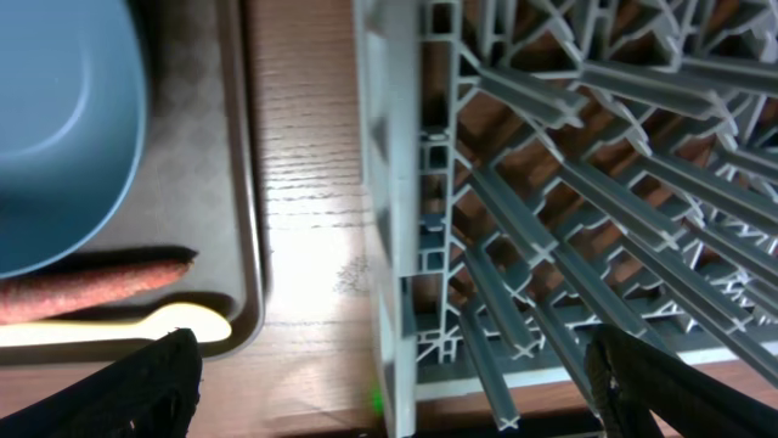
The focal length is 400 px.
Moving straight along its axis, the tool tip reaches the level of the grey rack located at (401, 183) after 4.4 centimetres.
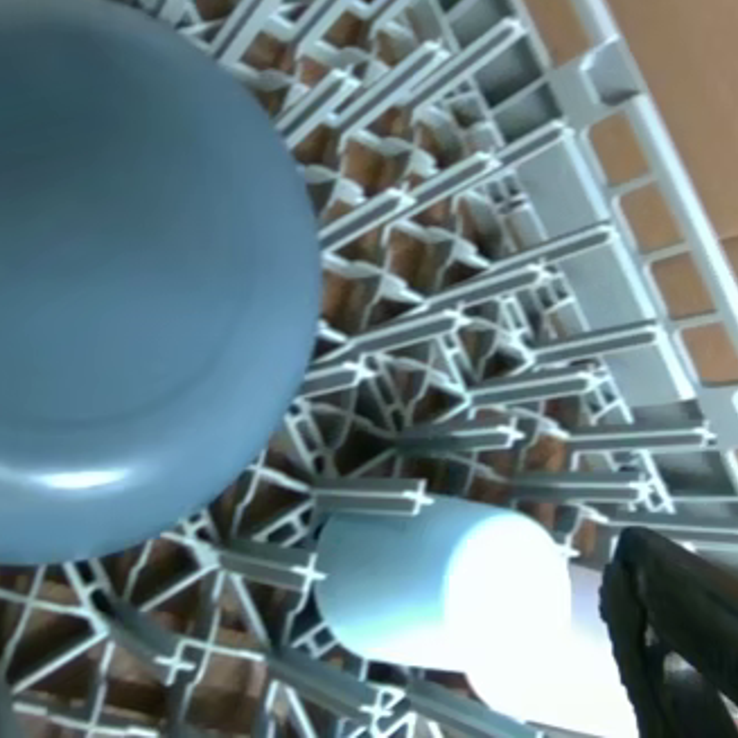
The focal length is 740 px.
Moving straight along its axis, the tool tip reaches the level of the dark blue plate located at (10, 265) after 12.2 centimetres.
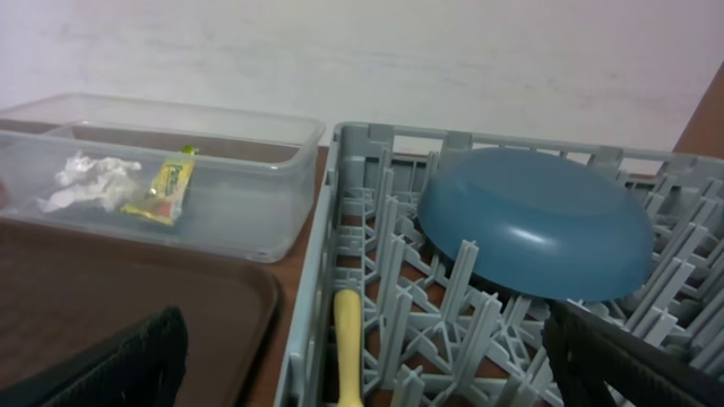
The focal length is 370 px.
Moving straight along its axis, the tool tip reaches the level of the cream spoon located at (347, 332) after 13.2 centimetres.
